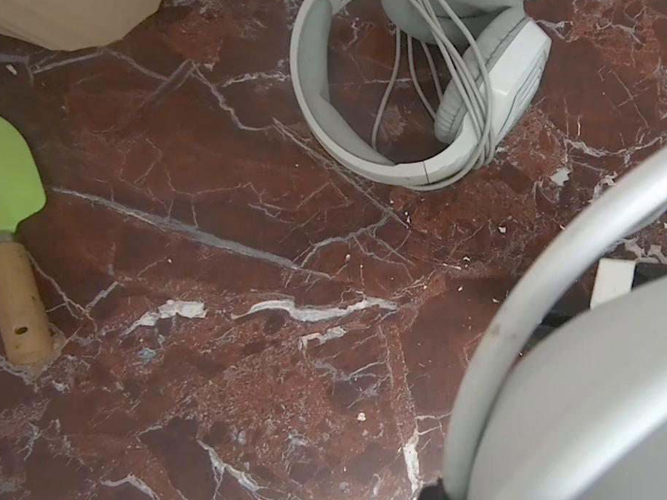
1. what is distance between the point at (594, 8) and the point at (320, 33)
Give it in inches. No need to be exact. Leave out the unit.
11
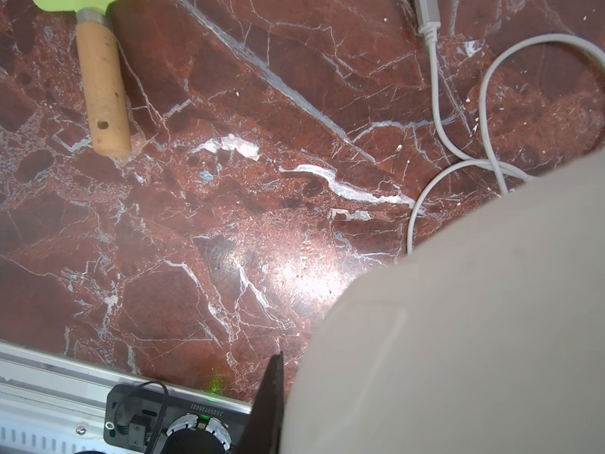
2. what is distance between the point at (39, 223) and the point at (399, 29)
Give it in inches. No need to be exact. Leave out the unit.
13
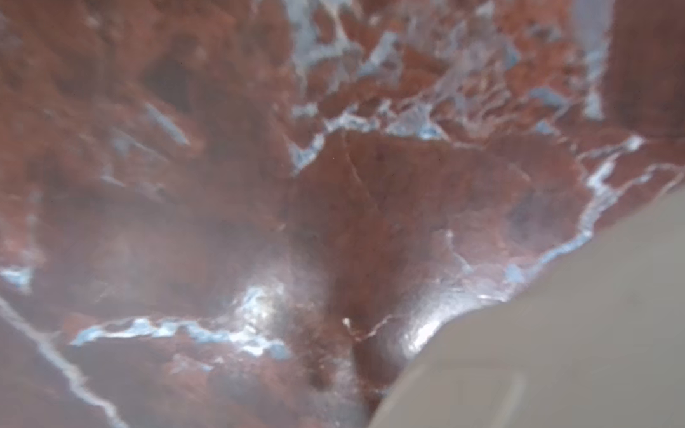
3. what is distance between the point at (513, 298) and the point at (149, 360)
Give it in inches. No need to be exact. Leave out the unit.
3
